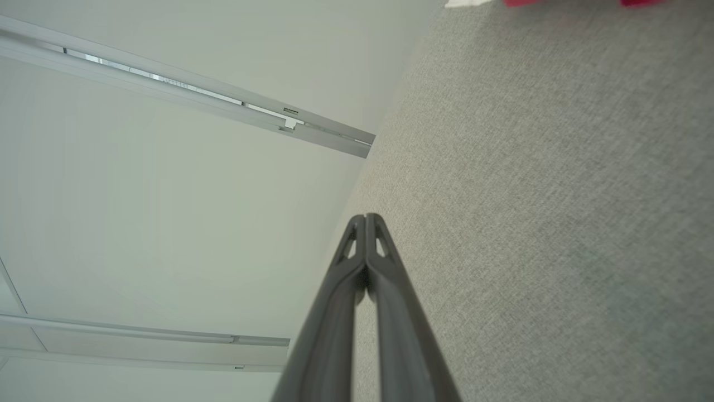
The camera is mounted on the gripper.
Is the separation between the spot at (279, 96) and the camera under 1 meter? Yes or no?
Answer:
yes
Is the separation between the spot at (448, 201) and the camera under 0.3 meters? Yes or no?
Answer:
yes
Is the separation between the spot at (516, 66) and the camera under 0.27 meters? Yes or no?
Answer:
yes
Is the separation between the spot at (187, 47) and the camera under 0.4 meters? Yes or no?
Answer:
no
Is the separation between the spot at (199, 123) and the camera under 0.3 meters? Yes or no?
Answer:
no
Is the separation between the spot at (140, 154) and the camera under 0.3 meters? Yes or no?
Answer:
no
